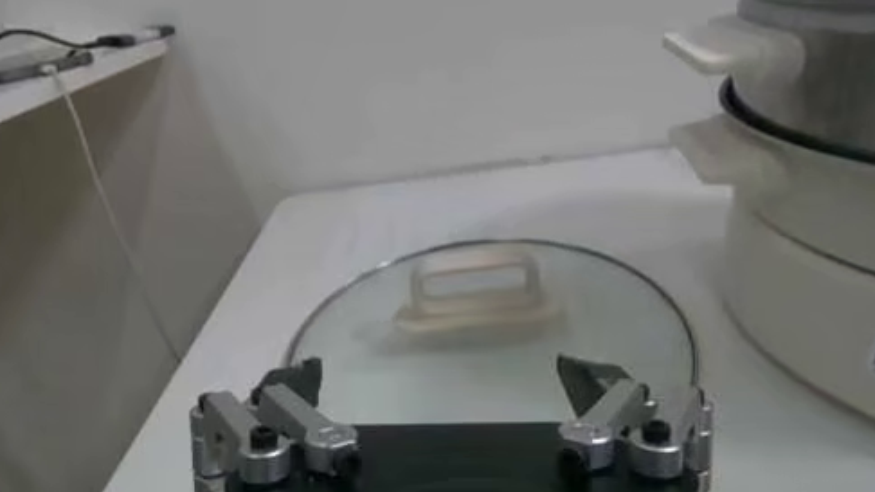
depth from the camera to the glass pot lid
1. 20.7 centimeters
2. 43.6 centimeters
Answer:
2. 43.6 centimeters
